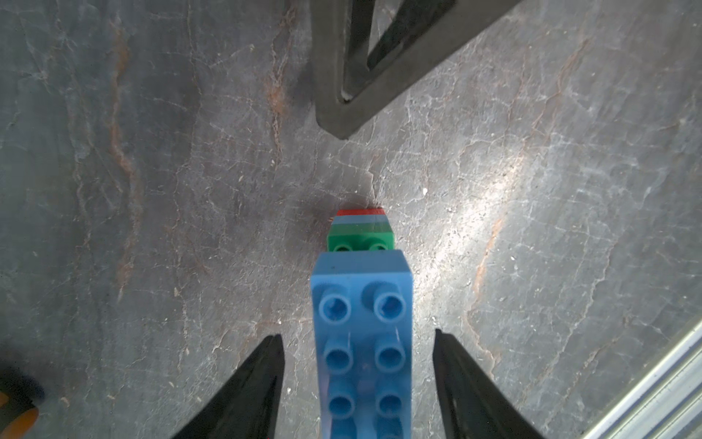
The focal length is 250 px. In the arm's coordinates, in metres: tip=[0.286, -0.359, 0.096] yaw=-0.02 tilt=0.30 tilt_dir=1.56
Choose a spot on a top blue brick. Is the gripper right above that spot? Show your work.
Top blue brick: pixel (362, 342)
Where the gripper would land: (354, 352)
Gap right in the image ≈ 0.003 m
Gap up in the image ≈ 0.017 m
Image right, in the arm's axes = (cos(yaw), sin(yaw)) = (cos(-0.02), sin(-0.02)) = (1.000, -0.020)
Image up, in the arm's axes = (-sin(yaw), cos(yaw)) = (0.020, 1.000)
Move = gap right × image right + gap up × image up = 0.003 × (1.000, -0.020) + 0.017 × (0.020, 1.000) = (0.003, 0.017) m
Target = tip + move = (0.286, -0.359) + (0.003, 0.017) = (0.289, -0.342) m
Distance to move = √(0.003² + 0.017²) = 0.017 m
Lined up (within 0.02 m)? 0.017 < 0.02, so yes
